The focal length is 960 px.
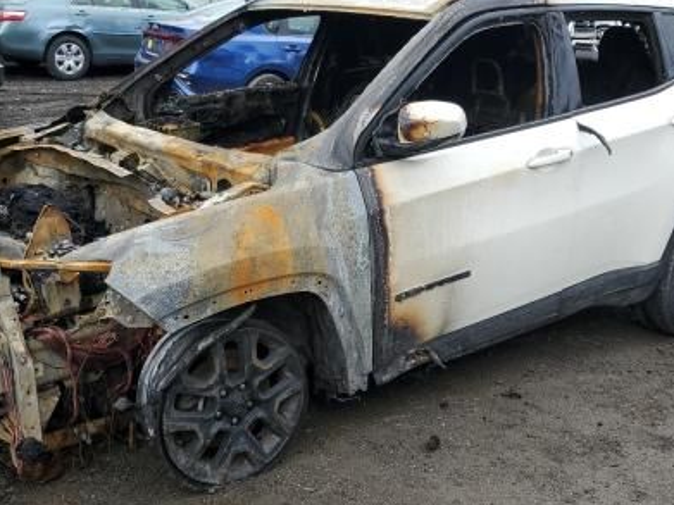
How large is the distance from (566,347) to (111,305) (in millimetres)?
2719

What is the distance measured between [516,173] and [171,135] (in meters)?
1.66

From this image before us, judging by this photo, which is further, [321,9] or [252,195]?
[321,9]

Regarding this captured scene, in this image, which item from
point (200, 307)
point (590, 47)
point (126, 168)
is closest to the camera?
point (200, 307)

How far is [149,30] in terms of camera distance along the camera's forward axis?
37.3 feet

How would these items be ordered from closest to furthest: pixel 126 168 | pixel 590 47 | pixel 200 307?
pixel 200 307 < pixel 126 168 < pixel 590 47

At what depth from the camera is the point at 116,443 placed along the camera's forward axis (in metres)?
3.85

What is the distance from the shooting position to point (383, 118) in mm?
3682

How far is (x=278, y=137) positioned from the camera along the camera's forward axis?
534 centimetres

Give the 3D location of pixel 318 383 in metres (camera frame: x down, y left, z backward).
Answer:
(0.52, 0.08, -3.81)

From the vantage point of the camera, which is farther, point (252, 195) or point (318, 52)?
point (318, 52)

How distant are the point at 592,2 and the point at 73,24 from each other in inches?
409

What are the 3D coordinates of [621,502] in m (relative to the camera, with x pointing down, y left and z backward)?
(0.94, -1.07, -3.65)

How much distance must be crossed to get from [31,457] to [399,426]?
159cm

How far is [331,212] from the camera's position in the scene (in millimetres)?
3495

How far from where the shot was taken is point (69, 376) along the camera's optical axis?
11.1 ft

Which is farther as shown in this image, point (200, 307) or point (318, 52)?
point (318, 52)

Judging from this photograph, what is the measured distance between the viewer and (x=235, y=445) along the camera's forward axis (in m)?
3.59

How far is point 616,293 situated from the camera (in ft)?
15.2

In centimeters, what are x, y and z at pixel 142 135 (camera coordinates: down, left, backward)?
(-52, 86, -424)

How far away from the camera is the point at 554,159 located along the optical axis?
161 inches

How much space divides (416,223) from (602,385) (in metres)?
1.53

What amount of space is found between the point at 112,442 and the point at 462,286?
1.54m
